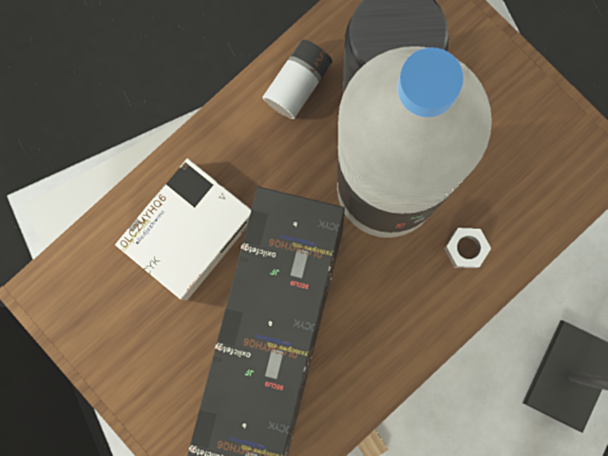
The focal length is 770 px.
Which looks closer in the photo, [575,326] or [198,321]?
[198,321]

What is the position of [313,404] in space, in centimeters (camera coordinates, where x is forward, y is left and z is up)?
(65.7, -0.8, -15.0)

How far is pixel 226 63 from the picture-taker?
1.992 meters

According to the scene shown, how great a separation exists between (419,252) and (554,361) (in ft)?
1.180

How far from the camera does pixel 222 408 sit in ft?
1.656

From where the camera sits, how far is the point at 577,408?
3.032 ft

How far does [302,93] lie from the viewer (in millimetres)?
661

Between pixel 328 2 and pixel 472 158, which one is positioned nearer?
pixel 472 158

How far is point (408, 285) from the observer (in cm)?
66.6

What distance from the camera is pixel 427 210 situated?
528mm

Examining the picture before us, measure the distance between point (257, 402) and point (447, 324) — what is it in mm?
221

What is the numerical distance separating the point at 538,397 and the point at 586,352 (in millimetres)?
80

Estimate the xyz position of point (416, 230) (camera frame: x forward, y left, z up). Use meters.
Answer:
(0.671, -0.098, -0.002)

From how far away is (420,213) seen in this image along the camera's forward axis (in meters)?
0.529

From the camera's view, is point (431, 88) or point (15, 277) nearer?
point (431, 88)

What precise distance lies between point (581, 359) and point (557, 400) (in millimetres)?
58

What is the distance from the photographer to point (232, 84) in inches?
27.28
